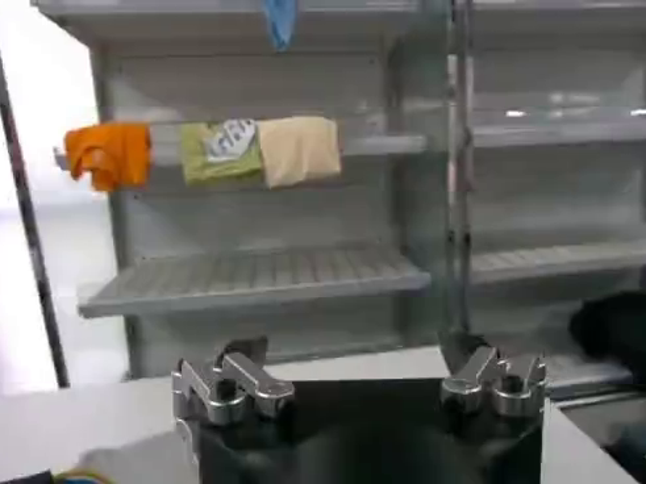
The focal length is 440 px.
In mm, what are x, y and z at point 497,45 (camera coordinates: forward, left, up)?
(1462, -598, 670)

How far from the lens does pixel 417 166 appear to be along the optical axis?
125.9 cm

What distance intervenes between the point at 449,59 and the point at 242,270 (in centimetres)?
79.0

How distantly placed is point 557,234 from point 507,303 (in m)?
0.303

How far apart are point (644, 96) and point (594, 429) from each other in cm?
120.7

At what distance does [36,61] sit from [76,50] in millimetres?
145

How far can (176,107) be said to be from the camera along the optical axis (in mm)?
1420

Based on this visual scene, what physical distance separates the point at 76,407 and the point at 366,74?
1259mm

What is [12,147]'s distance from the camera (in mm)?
917

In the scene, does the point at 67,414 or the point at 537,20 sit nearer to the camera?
the point at 67,414

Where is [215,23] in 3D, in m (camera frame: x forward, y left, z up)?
(1.129, 0.273, 0.556)

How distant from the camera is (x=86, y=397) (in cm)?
56.1

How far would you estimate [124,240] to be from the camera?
1461 millimetres

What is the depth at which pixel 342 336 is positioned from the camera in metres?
1.548

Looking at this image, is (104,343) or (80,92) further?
(104,343)

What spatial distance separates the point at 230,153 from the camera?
3.483 feet

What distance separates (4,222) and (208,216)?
81.6cm

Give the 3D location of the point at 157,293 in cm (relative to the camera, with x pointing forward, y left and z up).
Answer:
(115.6, 43.1, -13.6)

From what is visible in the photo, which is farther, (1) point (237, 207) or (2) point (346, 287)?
(1) point (237, 207)

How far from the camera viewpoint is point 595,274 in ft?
5.241

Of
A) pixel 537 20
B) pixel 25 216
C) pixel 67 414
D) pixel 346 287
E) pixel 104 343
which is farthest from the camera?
pixel 104 343

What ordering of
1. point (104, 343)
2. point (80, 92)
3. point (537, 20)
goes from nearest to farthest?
point (537, 20) < point (80, 92) < point (104, 343)

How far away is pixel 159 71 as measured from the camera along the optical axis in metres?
1.395
